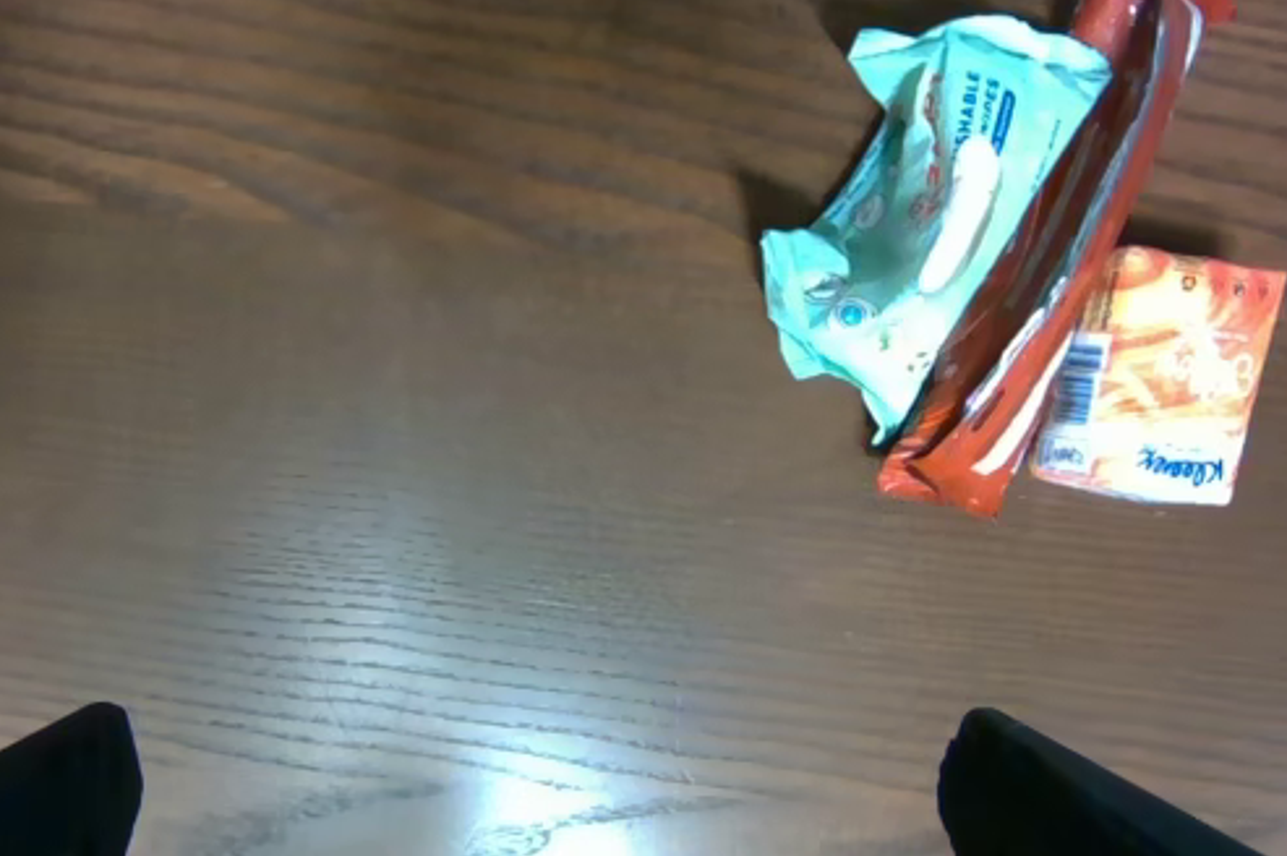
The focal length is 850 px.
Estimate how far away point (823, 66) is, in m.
0.266
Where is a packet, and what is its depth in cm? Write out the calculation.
Location: (1157, 384)
Edges: (1127, 498), (1187, 260)
Apparent size = √((1187 − 1127)² + (498 − 260)²) = 245 px
True size ≈ 7.2 cm
Depth = focal length × true size / apparent size = 850 × 7.2 / 245 = 25.0 cm
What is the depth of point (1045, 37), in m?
0.234
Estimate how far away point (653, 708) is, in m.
0.290
